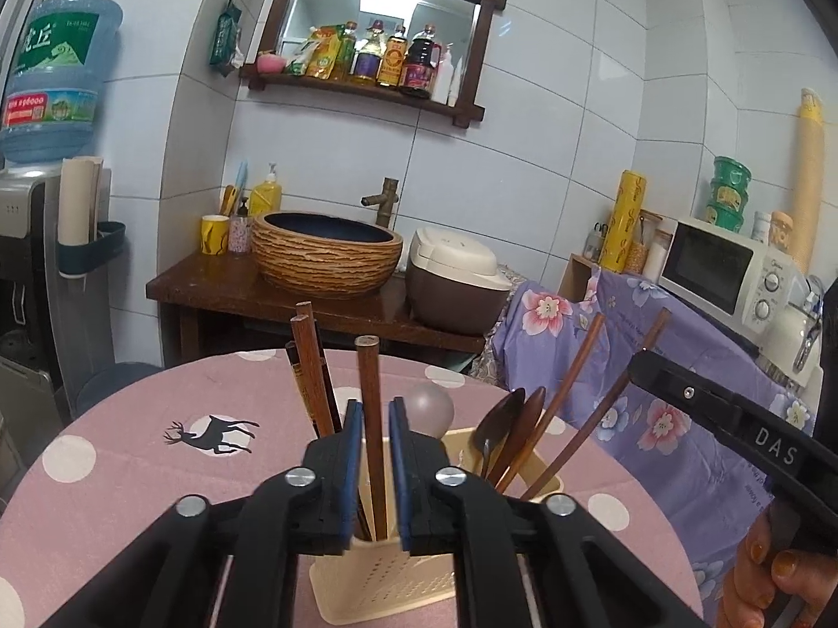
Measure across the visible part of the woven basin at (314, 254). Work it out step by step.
Real size ≈ 33.7 cm
Edge pixels: (252, 242), (393, 270)
Size in the image = sqrt((393 - 252)^2 + (270 - 242)^2) = 144 px
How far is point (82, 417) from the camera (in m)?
0.303
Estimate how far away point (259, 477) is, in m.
0.323
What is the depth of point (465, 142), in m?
1.026
